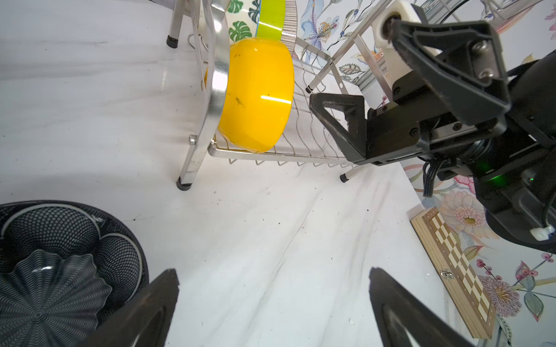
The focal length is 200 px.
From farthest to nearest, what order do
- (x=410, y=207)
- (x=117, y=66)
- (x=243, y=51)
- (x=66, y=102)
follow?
(x=410, y=207), (x=117, y=66), (x=66, y=102), (x=243, y=51)

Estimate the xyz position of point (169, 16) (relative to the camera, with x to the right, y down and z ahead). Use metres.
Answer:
(-0.188, -0.256, 0.337)

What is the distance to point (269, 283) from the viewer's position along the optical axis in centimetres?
24.1

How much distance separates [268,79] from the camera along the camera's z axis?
178 millimetres

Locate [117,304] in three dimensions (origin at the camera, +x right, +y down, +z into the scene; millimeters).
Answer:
(-114, 87, 142)

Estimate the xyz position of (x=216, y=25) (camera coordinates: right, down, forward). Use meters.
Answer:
(-0.045, -0.101, 0.142)

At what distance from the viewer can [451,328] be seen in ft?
0.209

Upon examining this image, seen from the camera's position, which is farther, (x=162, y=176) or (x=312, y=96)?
(x=162, y=176)

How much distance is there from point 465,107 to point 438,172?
105mm

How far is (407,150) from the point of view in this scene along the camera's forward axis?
175mm

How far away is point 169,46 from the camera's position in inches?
12.10

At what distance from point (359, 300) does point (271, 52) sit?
0.335 m

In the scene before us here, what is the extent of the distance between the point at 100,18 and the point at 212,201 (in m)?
0.279

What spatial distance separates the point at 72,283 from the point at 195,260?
3.54 inches

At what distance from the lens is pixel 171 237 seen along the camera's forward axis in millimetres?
203

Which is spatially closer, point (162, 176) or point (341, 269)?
point (162, 176)

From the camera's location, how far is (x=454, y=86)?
12.0cm

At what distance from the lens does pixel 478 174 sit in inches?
7.98

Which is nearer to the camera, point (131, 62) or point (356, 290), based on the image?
point (131, 62)

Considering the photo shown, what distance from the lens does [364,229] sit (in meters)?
0.388

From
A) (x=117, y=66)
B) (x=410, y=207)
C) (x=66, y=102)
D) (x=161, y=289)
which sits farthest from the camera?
(x=410, y=207)

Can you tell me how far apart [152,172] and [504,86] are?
29.7 centimetres

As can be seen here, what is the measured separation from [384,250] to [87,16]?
0.583m
